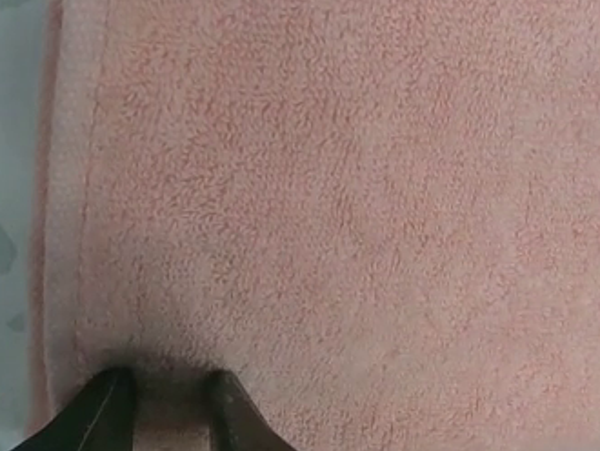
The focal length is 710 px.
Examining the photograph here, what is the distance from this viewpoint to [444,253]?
0.567 feet

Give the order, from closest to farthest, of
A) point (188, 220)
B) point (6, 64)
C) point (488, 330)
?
point (6, 64) < point (188, 220) < point (488, 330)

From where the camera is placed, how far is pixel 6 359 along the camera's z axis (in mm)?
139

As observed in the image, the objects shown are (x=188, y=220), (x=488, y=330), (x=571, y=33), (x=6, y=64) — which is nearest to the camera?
(x=6, y=64)

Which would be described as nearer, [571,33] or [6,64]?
[6,64]

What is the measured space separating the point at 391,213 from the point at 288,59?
4.4 centimetres

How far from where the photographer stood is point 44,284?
0.446ft

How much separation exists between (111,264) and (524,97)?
0.320 feet

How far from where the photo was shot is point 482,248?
17.7 cm

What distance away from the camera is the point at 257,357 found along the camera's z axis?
0.162 meters

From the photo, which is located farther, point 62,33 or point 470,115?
point 470,115

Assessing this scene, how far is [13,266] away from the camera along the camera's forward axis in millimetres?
133

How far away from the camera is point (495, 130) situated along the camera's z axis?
16.6 centimetres

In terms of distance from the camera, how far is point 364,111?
151 millimetres

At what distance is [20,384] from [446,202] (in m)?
0.103

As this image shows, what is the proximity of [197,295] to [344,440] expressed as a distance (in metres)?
0.063

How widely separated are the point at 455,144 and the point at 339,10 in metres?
0.042

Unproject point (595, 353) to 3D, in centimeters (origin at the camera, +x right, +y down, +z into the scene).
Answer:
(8.2, 3.6, 20.8)

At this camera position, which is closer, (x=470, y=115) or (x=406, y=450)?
(x=470, y=115)

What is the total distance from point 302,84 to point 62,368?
76mm

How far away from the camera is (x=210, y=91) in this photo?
0.135 metres

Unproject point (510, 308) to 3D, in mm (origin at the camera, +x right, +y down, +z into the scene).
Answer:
(53, 21, 187)

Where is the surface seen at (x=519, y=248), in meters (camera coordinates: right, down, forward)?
(0.053, 0.006, 0.181)
